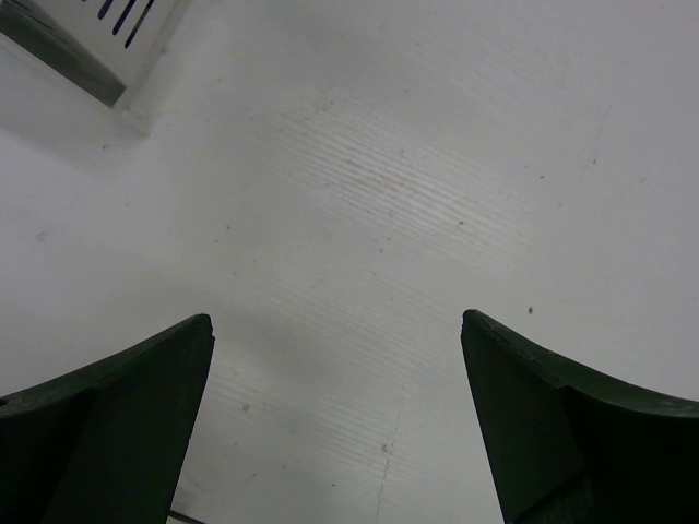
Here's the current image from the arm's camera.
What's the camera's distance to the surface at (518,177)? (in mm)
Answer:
272 millimetres
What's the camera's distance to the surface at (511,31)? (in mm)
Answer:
266 millimetres
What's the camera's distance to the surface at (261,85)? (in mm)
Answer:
247 millimetres
